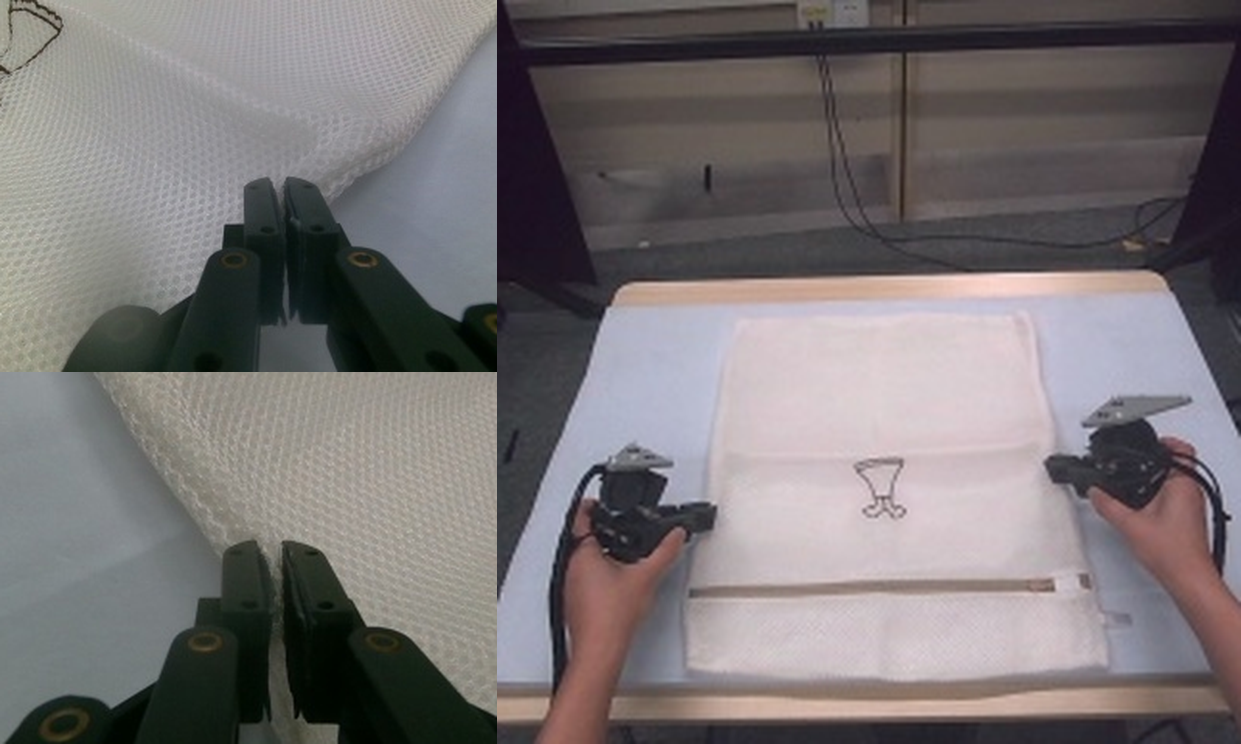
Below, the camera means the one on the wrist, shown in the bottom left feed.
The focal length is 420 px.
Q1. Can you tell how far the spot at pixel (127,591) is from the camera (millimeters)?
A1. 123 mm.

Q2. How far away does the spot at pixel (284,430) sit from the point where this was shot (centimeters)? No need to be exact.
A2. 15 cm.

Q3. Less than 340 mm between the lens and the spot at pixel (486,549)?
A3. Yes.

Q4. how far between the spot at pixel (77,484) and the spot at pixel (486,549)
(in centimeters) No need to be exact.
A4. 14 cm.

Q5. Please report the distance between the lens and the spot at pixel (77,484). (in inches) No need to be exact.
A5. 5 in.

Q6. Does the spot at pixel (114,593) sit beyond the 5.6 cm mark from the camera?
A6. Yes.

